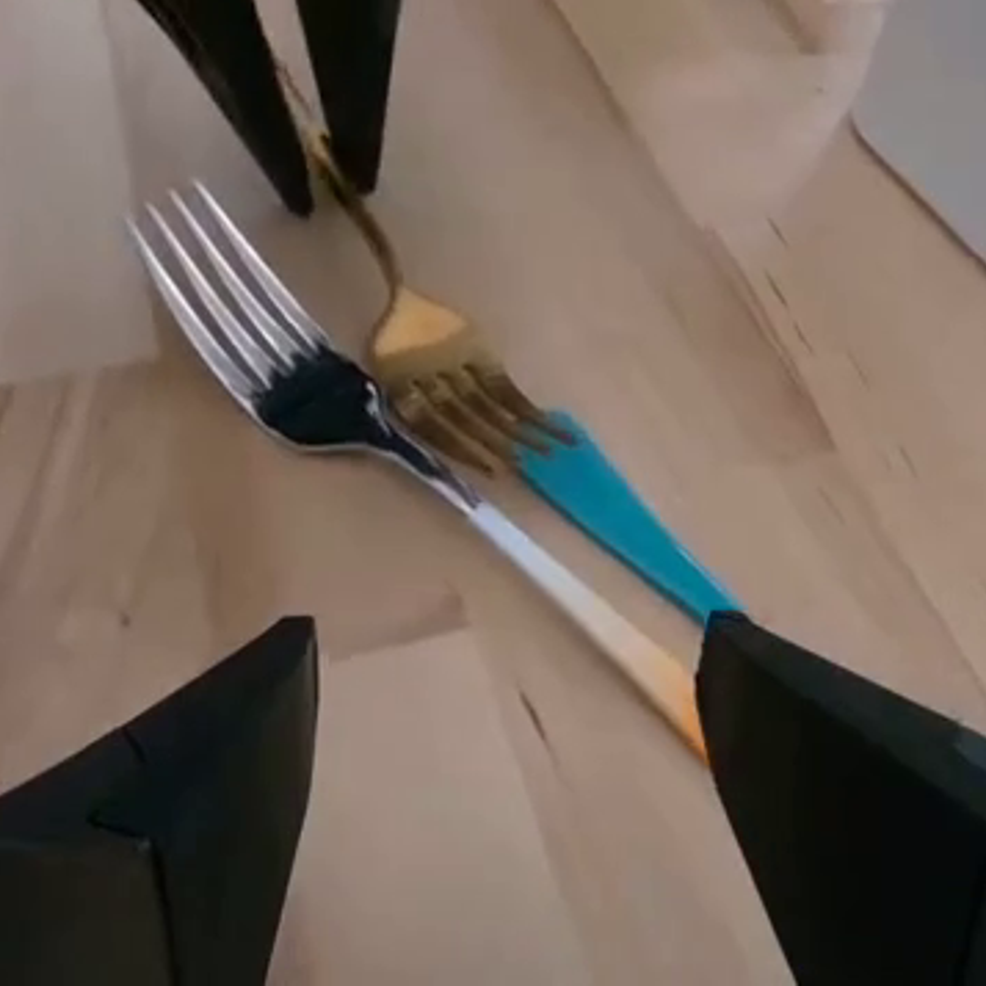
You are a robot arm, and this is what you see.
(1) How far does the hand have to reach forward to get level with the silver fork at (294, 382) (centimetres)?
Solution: Approximately 9.3 cm
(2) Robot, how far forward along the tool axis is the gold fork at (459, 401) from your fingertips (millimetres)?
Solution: Approximately 93 mm
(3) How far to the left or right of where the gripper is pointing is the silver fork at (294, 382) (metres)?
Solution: Left 0.041 m
